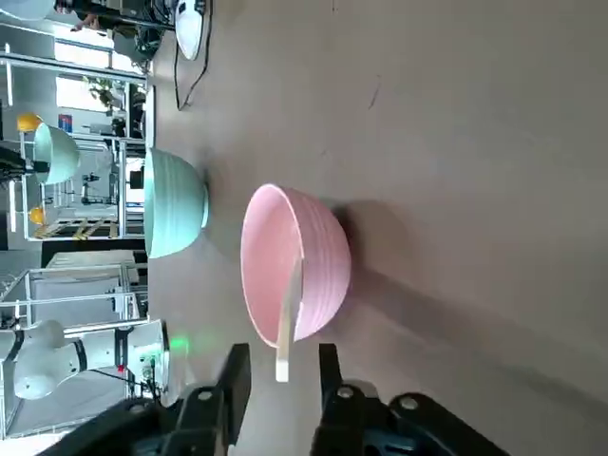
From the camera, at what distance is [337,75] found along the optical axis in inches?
11.47

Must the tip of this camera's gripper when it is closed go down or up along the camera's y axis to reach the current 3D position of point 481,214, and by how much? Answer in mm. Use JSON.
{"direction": "up", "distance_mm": 62}

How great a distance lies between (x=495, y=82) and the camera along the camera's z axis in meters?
0.173

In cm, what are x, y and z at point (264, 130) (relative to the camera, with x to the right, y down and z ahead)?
(-4.8, -11.6, 43.0)

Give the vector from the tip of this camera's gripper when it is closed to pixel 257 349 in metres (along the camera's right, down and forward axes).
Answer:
(-0.050, 0.094, 0.302)

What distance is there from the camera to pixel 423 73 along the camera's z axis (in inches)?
8.35

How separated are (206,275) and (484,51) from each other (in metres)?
0.610

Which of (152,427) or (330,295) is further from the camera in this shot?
(330,295)

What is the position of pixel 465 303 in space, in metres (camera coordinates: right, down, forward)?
(0.082, 0.038, 0.189)

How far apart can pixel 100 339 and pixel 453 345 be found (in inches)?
46.56

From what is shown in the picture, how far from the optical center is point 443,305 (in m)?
0.201

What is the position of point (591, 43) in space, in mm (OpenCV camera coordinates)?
(108, -71, 139)

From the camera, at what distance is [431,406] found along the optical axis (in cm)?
10.0

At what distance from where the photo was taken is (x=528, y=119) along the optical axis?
15.9 centimetres

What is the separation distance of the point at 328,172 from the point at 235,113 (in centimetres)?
28.2

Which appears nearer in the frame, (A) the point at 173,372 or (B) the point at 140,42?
(A) the point at 173,372

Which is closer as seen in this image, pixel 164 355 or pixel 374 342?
pixel 374 342

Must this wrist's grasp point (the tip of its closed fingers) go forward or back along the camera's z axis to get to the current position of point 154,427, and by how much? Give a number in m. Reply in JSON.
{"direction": "back", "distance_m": 0.054}

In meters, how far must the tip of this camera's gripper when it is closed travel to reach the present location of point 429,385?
0.103

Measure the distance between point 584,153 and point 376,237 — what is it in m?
0.130

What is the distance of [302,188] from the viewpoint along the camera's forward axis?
34.6 centimetres

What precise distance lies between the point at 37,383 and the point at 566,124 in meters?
1.255

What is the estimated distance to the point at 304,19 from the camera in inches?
13.34

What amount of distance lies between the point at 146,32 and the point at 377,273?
4.635ft

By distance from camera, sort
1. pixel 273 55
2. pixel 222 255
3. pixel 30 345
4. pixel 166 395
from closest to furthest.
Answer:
pixel 273 55, pixel 222 255, pixel 30 345, pixel 166 395

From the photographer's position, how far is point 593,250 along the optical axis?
139 millimetres

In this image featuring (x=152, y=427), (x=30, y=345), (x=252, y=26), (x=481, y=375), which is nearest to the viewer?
(x=152, y=427)
